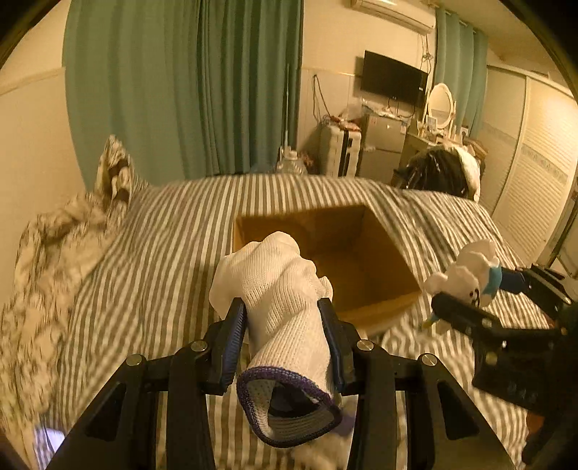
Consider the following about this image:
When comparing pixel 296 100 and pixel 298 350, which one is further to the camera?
pixel 296 100

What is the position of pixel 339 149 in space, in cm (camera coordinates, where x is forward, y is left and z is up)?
(155.9, -45.6, 75.4)

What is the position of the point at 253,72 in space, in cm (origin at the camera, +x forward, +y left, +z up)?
(144.4, 23.0, 148.2)

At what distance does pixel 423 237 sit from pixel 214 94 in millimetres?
1955

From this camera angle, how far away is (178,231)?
420 millimetres

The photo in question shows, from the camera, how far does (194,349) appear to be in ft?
0.243

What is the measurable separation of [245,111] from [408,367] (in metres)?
2.094

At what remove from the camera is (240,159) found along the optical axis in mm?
2008

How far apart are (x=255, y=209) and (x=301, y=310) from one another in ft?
1.345

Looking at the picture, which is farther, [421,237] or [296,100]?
[296,100]

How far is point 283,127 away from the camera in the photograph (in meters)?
1.843

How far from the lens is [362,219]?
343 mm

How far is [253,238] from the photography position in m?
0.333

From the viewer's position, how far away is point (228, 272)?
0.429 ft

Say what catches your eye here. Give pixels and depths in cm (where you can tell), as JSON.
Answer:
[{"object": "grey checked bedspread", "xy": [145, 271], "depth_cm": 34.9}, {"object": "flowered quilt", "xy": [54, 253]}, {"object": "toy", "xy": [466, 274]}, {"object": "open cardboard box", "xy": [347, 253], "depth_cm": 39.0}, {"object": "white knit glove", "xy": [278, 289], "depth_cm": 10.3}]

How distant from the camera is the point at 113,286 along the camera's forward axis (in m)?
0.296

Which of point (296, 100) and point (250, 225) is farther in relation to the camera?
point (296, 100)

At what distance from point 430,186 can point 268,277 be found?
1.385 meters
